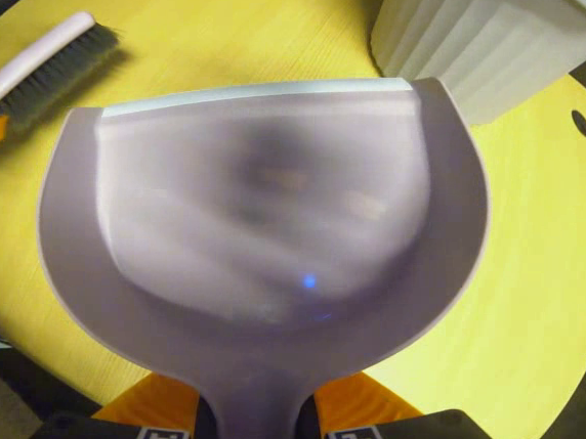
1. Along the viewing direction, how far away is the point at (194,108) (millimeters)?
It's 152 millimeters away.
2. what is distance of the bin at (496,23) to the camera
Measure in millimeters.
Maybe 138 millimeters.
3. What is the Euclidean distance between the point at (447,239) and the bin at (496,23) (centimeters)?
approx 15.7 centimeters
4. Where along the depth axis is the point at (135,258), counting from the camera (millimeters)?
It's roughly 147 millimeters from the lens.
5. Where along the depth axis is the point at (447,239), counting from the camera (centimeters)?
Somewhere near 13.6 centimeters.
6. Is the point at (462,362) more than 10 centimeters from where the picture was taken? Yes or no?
Yes.
